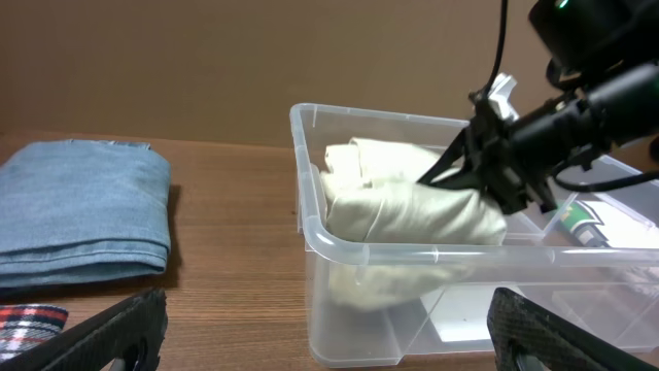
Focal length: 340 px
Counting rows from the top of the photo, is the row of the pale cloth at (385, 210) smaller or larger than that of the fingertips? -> smaller
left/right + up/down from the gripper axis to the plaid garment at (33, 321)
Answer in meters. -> left: 0.190 meters; down: 0.099 meters
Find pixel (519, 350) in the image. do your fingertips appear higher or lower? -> higher
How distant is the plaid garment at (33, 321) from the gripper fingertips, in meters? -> 0.229 meters
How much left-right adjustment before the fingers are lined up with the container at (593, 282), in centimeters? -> right: 19.0 centimeters
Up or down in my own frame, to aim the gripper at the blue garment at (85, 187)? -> down
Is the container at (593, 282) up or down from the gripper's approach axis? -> down
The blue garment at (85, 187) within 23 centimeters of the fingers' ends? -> nope
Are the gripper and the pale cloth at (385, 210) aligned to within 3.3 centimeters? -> nope
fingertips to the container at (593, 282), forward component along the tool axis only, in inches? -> 4.5 inches
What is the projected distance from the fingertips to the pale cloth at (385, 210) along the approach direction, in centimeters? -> 17.0 centimeters
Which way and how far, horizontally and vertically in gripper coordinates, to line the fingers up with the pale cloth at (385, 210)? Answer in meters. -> right: 0.045 meters; down: 0.068 meters
